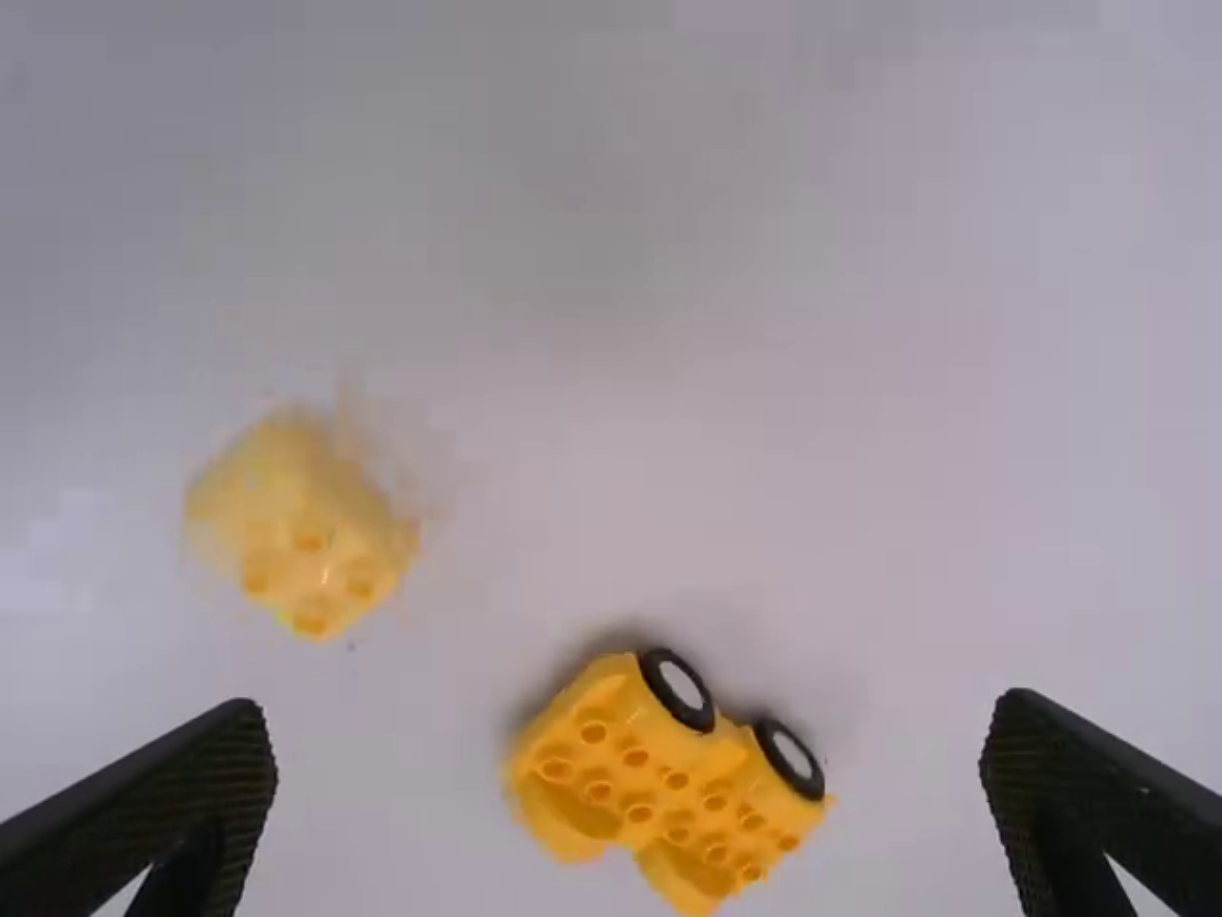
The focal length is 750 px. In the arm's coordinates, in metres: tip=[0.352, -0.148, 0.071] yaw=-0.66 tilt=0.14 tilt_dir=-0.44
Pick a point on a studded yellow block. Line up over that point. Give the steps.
Studded yellow block: pixel (308, 537)
Spot straight below the gripper: (574, 437)
Gap right in the picture ≈ -0.062 m
Gap up in the picture ≈ -0.011 m
Picture right, in the arm's axes = (cos(yaw), sin(yaw)) = (cos(-0.66), sin(-0.66)) = (0.790, -0.613)
Picture up, in the arm's axes = (-sin(yaw), cos(yaw)) = (0.613, 0.790)
Move = gap right × picture right + gap up × picture up = -0.062 × (0.790, -0.613) + (-0.011) × (0.613, 0.790) = (-0.056, 0.029) m
New position = tip + move = (0.352, -0.148) + (-0.056, 0.029) = (0.296, -0.119) m
Length of the move = √((-0.056)² + 0.029²) = 0.063 m
Lined up before the move (within 0.02 m)? 0.063 ≥ 0.02, so no
